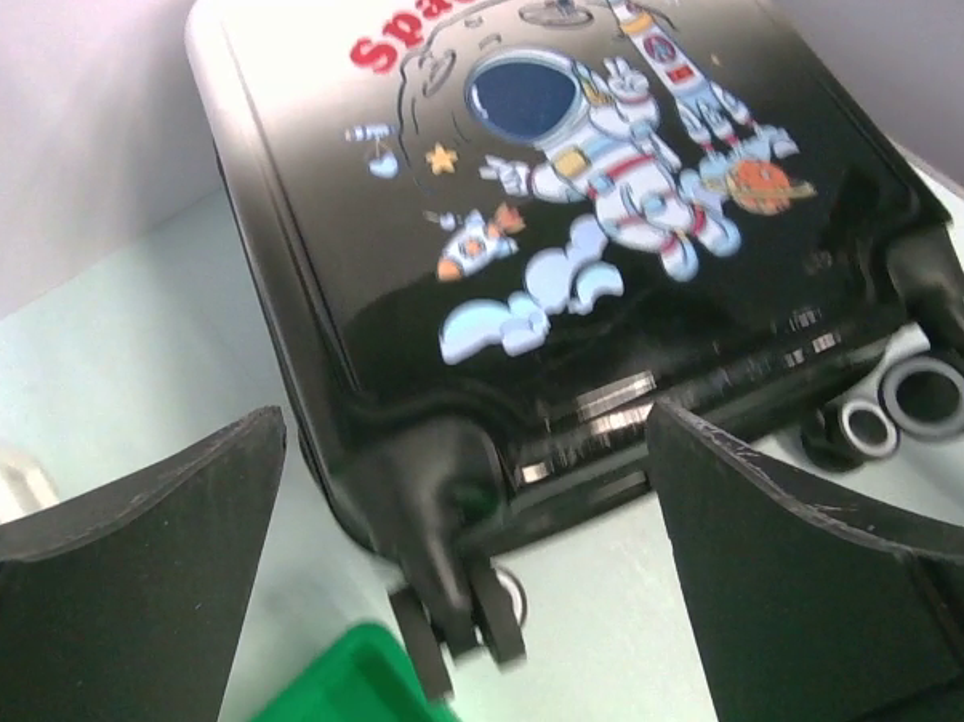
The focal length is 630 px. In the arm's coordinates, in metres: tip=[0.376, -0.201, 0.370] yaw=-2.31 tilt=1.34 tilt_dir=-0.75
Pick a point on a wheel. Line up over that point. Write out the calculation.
Wheel: at (495, 607)
Going straight down, the gripper lands at: (453, 523)
Gap right in the image ≈ 0.020 m
Gap up in the image ≈ -0.036 m
Image right, in the arm's axes = (cos(yaw), sin(yaw)) = (cos(-2.31), sin(-2.31)) = (-0.674, -0.739)
Image up, in the arm's axes = (-sin(yaw), cos(yaw)) = (0.739, -0.674)
Move = gap right · image right + gap up · image up = 0.020 · (-0.674, -0.739) + (-0.036) · (0.739, -0.674) = (-0.040, 0.009) m
Target = tip + move = (0.376, -0.201) + (-0.040, 0.009) = (0.336, -0.192) m
Distance to move = √((-0.040)² + 0.009²) = 0.041 m
Lined up before the move (within 0.02 m)? 0.041 ≥ 0.02, so no
